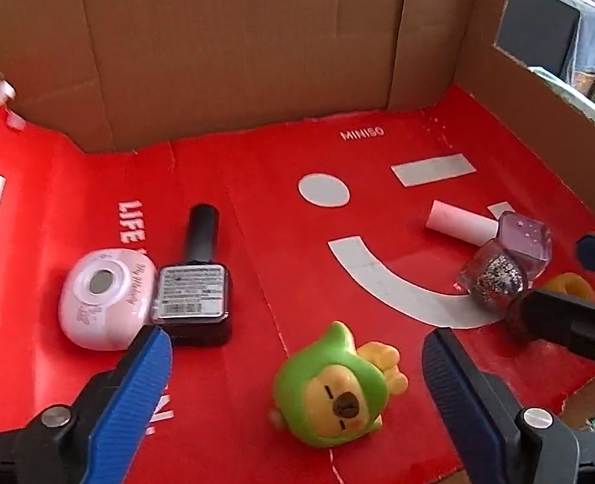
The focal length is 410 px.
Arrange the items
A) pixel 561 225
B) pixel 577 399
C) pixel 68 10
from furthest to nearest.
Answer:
pixel 561 225, pixel 68 10, pixel 577 399

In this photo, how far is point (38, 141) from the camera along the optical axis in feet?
0.727

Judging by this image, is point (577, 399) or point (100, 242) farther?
point (100, 242)

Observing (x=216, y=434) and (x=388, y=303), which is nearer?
(x=216, y=434)

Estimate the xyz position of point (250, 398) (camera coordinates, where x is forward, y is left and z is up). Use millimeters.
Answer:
(166, 20, -67)

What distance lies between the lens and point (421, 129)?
312 mm

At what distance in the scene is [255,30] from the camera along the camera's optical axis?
0.240 metres

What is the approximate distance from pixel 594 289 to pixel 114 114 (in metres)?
0.334

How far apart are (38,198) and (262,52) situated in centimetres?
17.1

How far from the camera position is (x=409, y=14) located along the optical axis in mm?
261

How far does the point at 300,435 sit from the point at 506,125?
26.7cm

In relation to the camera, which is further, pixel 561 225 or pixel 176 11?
pixel 561 225

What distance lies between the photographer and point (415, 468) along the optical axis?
0.476 feet

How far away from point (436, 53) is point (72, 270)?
0.300 m

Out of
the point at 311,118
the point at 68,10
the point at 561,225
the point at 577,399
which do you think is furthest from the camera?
the point at 311,118

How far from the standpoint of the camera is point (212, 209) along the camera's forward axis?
217mm

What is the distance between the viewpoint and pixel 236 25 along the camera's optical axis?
0.233 m

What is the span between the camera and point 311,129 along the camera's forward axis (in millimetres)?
300

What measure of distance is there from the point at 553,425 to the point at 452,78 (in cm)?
32.2

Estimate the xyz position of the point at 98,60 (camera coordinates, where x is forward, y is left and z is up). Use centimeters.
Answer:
(21.8, 12.5, 11.3)

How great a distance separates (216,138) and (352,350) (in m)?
0.196

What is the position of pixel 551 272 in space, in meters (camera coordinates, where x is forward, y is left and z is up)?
(0.222, -0.159, -0.020)

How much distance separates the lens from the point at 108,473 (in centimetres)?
6.8
